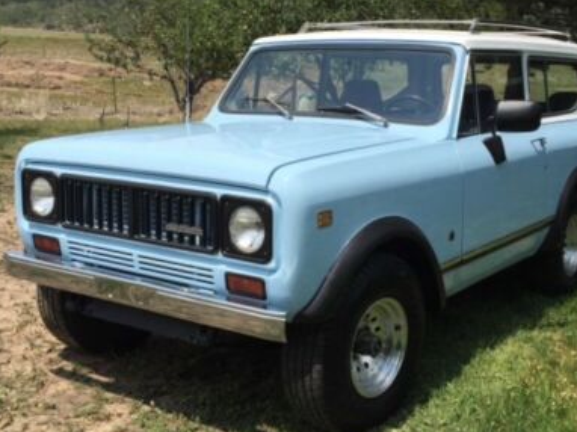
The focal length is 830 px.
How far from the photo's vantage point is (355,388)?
379 cm

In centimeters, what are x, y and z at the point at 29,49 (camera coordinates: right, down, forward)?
(-2167, -1400, 7014)

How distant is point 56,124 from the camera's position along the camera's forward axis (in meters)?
19.9

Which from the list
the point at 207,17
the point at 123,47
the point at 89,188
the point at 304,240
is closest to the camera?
the point at 304,240

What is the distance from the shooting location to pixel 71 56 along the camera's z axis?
62.2 meters

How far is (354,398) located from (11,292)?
3230 millimetres

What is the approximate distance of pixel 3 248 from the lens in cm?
736

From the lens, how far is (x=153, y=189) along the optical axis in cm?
374

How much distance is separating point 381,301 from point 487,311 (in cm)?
202

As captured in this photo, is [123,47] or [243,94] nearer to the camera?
[243,94]

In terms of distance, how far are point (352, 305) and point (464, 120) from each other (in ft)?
4.99

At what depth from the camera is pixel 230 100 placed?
5.30 metres

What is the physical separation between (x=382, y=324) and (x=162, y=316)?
3.44 ft

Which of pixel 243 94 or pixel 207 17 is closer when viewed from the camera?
pixel 243 94

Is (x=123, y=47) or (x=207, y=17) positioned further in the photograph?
(x=123, y=47)

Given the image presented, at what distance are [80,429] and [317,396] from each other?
1.16 metres

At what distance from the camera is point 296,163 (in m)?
3.52

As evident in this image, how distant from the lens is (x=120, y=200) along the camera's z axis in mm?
3890

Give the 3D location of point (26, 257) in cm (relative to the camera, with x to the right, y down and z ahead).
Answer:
(-130, 20, 422)

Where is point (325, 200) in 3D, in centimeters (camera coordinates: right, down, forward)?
(16, -7, 347)

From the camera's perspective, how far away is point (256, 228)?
3451 millimetres

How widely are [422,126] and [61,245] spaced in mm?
1992

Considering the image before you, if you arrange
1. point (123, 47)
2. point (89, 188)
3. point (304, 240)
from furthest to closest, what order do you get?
point (123, 47) > point (89, 188) > point (304, 240)
